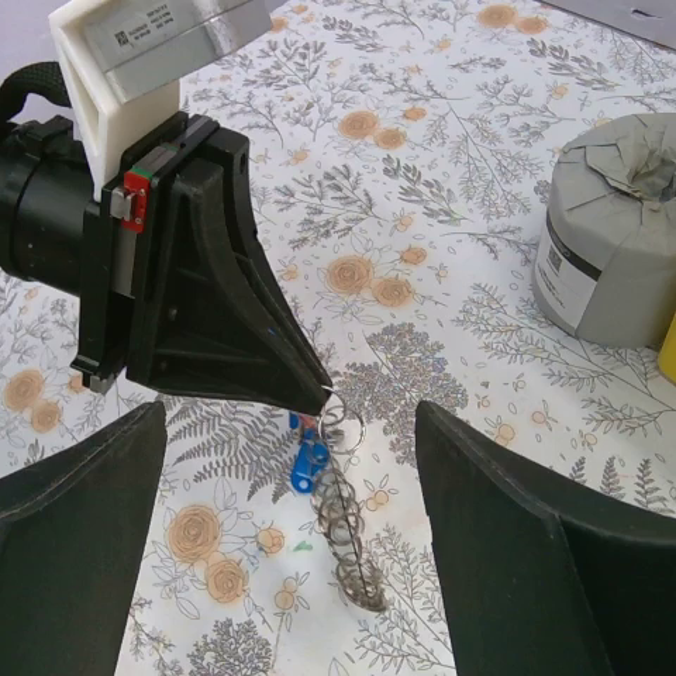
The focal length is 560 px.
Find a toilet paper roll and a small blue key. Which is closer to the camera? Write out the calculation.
Toilet paper roll: pixel (630, 238), depth ≈ 30.1 cm
Small blue key: pixel (307, 462), depth ≈ 38.1 cm
Comparison: 30.1 < 38.1
Closer: toilet paper roll
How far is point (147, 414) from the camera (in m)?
0.133
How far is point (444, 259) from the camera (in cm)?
45.3
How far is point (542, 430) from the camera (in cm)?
37.1
